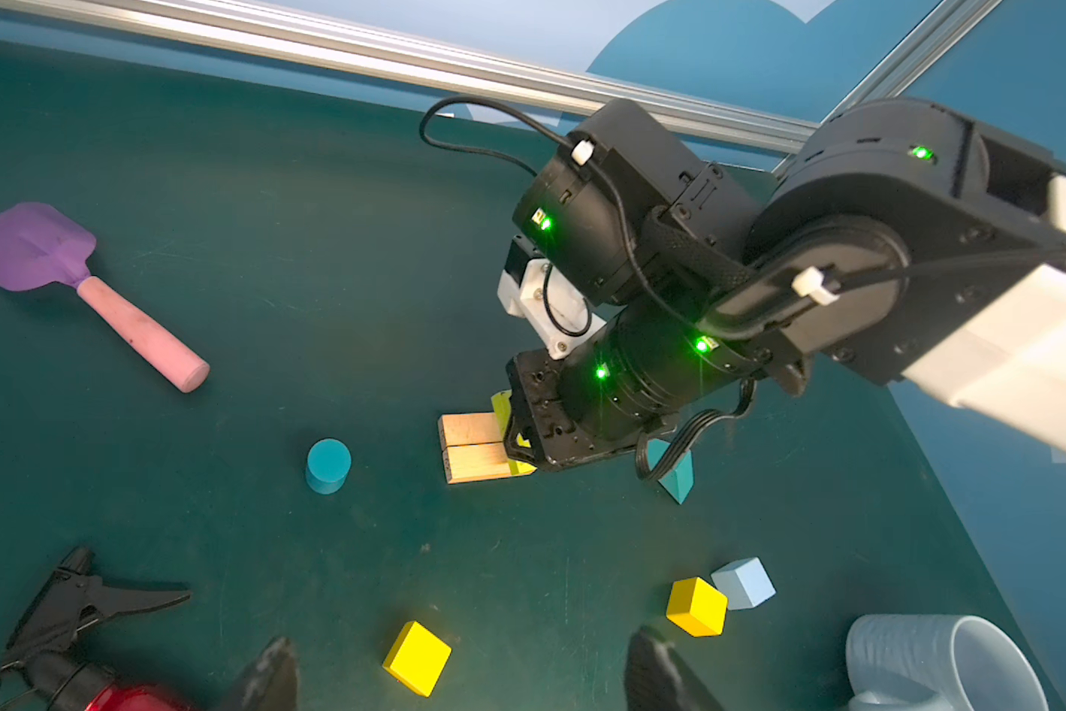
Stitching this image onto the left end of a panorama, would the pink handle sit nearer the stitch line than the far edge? no
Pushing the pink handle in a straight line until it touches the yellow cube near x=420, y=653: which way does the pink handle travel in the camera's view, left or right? right
